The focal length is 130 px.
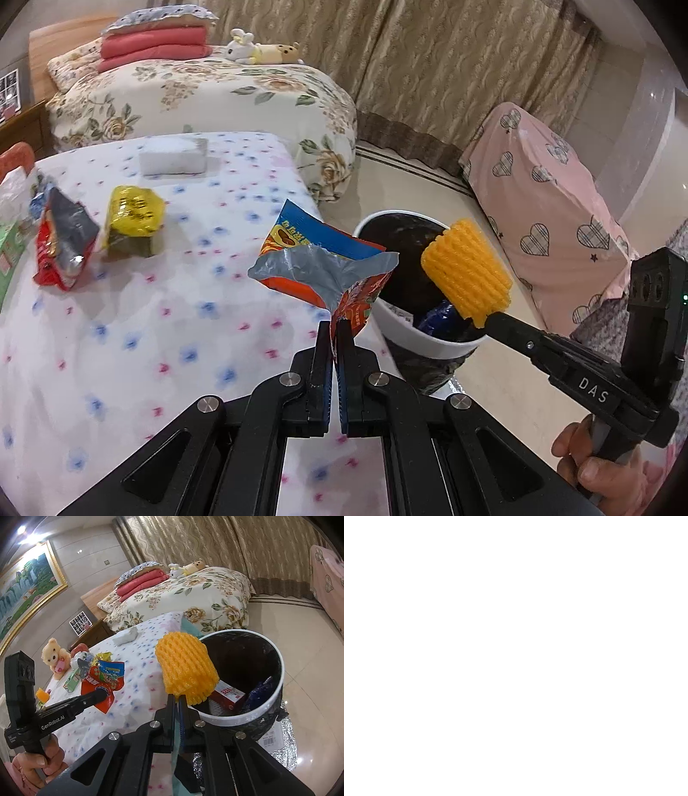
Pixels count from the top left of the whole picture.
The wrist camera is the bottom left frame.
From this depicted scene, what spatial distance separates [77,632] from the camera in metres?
1.289

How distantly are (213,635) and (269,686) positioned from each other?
16.3cm

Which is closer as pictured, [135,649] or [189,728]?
[189,728]

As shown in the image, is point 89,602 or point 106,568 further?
point 106,568

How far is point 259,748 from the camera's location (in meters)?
0.050

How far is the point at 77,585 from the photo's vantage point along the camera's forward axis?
1241 millimetres

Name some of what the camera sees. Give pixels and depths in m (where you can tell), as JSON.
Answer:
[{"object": "yellow foam net sleeve", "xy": [186, 666]}, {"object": "smooth white plastic bin", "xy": [277, 688], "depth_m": 0.140}]

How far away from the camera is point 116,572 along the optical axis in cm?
170.2

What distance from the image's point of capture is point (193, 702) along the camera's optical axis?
0.128 meters

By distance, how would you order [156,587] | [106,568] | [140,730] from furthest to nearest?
[106,568]
[156,587]
[140,730]

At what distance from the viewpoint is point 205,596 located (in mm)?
719

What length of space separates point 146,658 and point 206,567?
4.142 ft

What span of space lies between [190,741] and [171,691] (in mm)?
57

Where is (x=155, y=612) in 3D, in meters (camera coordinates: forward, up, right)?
(0.993, 0.410, -0.157)

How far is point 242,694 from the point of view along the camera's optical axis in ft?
0.878

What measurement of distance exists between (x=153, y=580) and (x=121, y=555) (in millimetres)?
1417

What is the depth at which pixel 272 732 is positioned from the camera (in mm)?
269

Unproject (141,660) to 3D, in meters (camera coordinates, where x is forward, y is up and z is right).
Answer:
(0.286, 0.008, -0.075)
